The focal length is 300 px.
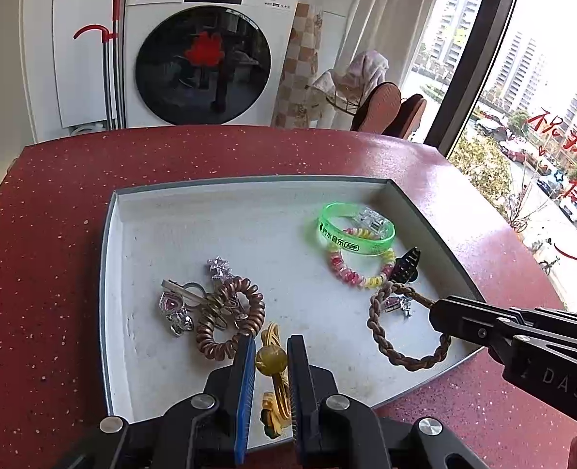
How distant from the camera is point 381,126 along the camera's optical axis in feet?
2.827

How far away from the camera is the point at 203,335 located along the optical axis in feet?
0.567

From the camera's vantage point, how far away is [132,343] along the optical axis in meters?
0.168

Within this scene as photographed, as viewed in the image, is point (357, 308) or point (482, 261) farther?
point (482, 261)

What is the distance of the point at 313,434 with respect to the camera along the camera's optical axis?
0.062 metres

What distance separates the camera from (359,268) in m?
0.259

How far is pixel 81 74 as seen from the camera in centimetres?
76.1

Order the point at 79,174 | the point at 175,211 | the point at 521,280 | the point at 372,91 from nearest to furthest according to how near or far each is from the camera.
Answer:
the point at 175,211 → the point at 79,174 → the point at 521,280 → the point at 372,91

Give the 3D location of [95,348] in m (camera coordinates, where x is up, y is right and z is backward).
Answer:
(-0.073, -0.129, -0.159)

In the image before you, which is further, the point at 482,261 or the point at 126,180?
the point at 482,261

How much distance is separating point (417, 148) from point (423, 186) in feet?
0.506

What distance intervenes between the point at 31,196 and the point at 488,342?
423 millimetres

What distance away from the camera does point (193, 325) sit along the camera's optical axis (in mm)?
184

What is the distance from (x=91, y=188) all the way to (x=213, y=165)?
0.143m

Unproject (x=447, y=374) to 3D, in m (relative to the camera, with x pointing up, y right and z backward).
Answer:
(-0.111, 0.134, -0.202)

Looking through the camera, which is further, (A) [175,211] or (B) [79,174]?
(B) [79,174]

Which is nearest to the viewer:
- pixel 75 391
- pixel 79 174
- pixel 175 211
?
pixel 75 391

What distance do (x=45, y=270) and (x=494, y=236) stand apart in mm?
562

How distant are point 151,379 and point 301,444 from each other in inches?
5.27

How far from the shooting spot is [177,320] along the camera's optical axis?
182 mm

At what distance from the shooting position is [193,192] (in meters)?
0.252

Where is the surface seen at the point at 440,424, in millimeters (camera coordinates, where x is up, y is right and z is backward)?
(-48, 41, -59)

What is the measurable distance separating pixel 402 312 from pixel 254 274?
0.128 meters
